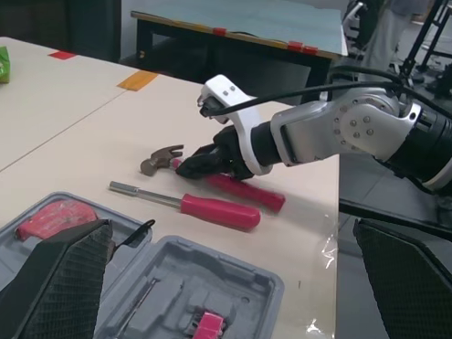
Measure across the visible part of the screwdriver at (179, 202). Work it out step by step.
True size ≈ 17.3 cm
Edges: (109, 186), (259, 221)
Size in the image = √((259 − 109)² + (221 − 186)²) = 154 px
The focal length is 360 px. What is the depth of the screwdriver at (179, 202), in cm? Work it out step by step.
Depth = focal length × true size / size in the image = 360 × 17.3 / 154 = 40.4 cm
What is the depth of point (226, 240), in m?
0.372
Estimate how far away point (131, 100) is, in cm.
63.0
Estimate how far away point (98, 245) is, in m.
0.092
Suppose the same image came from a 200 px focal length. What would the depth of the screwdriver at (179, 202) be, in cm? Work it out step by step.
Depth = focal length × true size / size in the image = 200 × 17.3 / 154 = 22.5 cm
